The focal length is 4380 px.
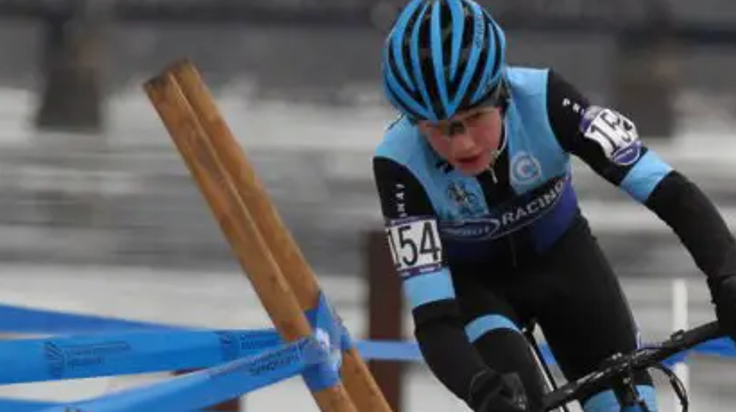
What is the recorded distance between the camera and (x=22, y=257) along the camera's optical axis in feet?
171

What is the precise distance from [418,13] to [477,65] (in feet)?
0.76

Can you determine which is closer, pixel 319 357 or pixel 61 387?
pixel 319 357

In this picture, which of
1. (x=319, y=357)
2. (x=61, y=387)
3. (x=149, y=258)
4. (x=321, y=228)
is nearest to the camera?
(x=319, y=357)

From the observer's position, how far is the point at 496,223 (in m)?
10.3

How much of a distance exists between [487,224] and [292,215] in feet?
214

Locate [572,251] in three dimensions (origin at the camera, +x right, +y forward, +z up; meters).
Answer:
(0.49, 10.50, -0.11)

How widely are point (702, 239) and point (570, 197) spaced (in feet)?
3.76

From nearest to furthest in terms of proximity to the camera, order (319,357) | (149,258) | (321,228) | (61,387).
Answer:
(319,357), (61,387), (149,258), (321,228)

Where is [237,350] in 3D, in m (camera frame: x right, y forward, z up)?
(-0.30, 10.15, -0.33)

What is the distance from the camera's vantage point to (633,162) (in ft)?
32.5

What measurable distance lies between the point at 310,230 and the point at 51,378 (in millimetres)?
57966

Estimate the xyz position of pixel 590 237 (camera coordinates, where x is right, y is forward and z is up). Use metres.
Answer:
(0.54, 10.69, -0.08)

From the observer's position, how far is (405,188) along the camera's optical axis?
1001cm

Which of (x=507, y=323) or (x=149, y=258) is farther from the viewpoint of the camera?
(x=149, y=258)

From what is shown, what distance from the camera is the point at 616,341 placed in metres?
10.4

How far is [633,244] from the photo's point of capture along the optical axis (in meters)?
59.1

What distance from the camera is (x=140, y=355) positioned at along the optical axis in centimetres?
959

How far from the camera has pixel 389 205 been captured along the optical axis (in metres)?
10.0

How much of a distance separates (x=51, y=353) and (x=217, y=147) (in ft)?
2.60

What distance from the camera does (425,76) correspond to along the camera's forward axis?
935cm

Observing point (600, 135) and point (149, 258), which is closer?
point (600, 135)

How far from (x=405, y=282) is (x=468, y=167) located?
0.38m
